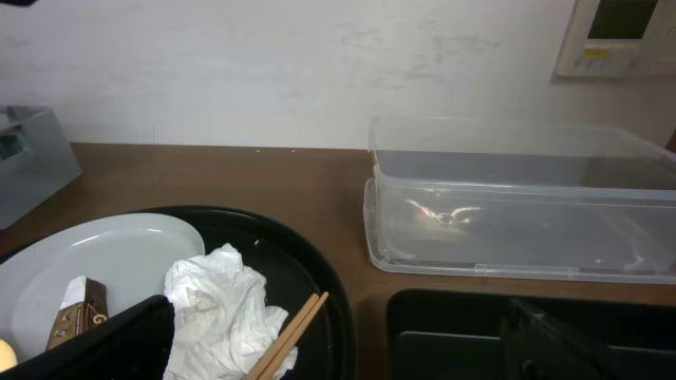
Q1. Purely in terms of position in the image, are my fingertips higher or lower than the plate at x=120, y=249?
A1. lower

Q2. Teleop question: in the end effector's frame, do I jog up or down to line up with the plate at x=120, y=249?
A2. down

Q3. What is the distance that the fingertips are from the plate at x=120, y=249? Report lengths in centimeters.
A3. 35 centimeters

